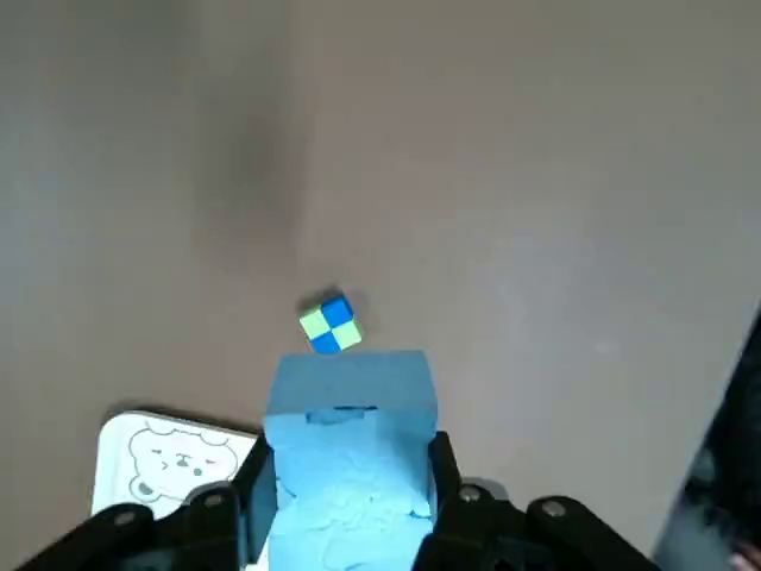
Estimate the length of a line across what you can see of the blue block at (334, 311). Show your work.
True size ≈ 2.3 cm
Edges: (324, 317), (350, 304)
Size in the image = sqrt((350 - 324)^2 + (317 - 304)^2) = 29 px
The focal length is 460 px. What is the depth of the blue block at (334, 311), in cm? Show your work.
Distance = focal length * true size / size in the image = 460 * 2.3 / 29 = 36.5 cm
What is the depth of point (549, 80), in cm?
34.9
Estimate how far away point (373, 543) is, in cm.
13.4
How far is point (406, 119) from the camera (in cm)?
35.5
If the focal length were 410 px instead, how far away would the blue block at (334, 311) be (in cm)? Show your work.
Distance = focal length * true size / size in the image = 410 * 2.3 / 29 = 32.5 cm
